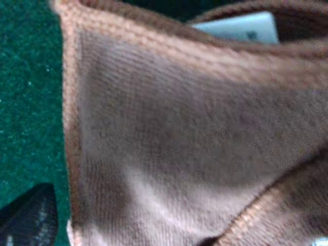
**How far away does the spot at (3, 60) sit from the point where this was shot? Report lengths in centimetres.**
13.1cm

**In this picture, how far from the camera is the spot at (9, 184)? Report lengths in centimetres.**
17.2cm

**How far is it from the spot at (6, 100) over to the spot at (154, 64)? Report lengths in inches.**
3.7in

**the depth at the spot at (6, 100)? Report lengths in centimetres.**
14.2cm

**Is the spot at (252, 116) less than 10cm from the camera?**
yes

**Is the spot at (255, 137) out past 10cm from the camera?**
no

